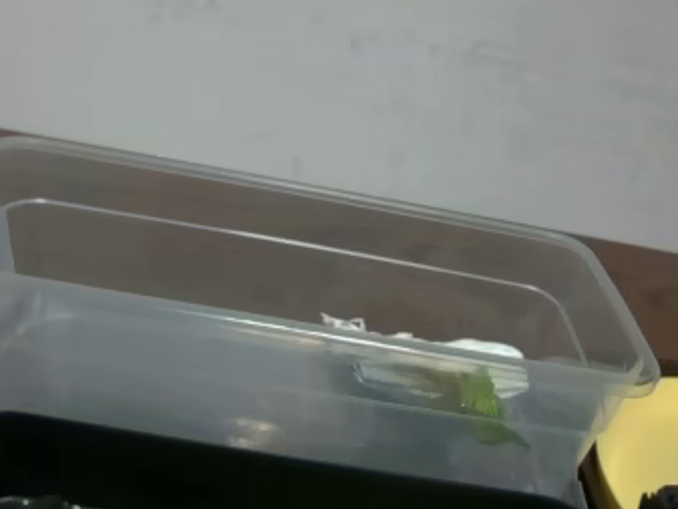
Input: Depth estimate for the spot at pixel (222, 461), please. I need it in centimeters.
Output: ~25.8 cm
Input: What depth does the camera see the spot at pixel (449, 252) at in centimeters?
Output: ~35.7 cm
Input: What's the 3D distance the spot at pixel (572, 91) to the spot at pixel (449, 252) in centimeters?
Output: ~27.6 cm
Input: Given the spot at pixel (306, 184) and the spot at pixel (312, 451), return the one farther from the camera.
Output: the spot at pixel (306, 184)
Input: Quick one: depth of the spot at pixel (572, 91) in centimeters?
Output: ~55.5 cm
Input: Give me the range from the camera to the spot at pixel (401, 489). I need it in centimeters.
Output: ~26.0 cm
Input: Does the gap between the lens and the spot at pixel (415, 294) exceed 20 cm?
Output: yes
